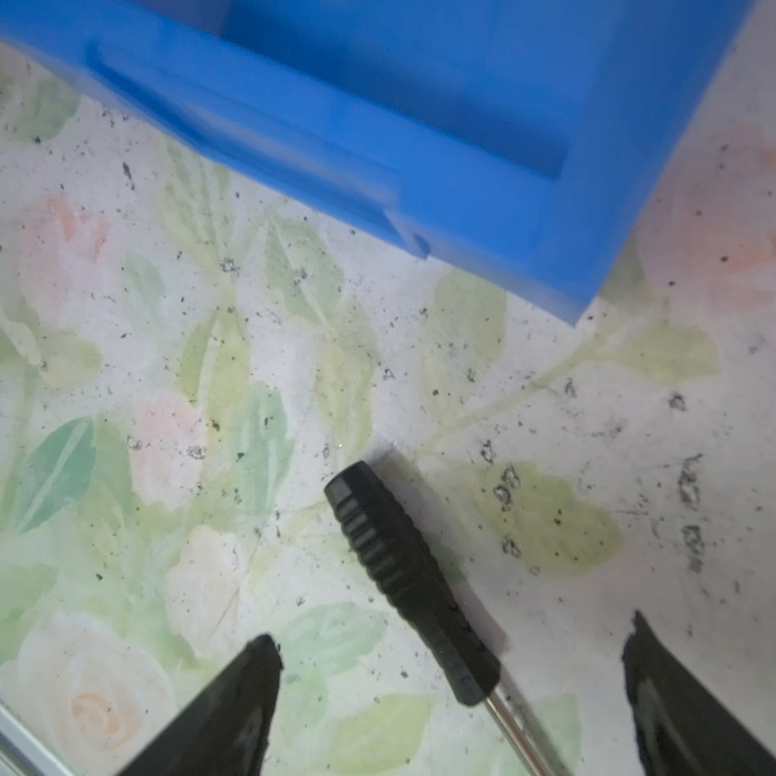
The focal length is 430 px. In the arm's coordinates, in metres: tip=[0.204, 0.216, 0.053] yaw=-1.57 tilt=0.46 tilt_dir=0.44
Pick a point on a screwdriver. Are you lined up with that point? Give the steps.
Screwdriver: pixel (407, 578)
Where the gripper would land: (477, 570)
Gap right in the image ≈ -0.018 m
Gap up in the image ≈ 0.003 m
Image right, in the arm's axes = (cos(yaw), sin(yaw)) = (cos(-1.57), sin(-1.57)) = (0.001, -1.000)
Image up, in the arm's axes = (-sin(yaw), cos(yaw)) = (1.000, 0.001)
Move = gap right × image right + gap up × image up = -0.018 × (0.001, -1.000) + 0.003 × (1.000, 0.001) = (0.003, 0.018) m
Goal = tip + move = (0.204, 0.216) + (0.003, 0.018) = (0.207, 0.234) m
Distance to move = √(0.003² + 0.018²) = 0.018 m
Lined up (within 0.02 m)? 0.018 < 0.02, so yes
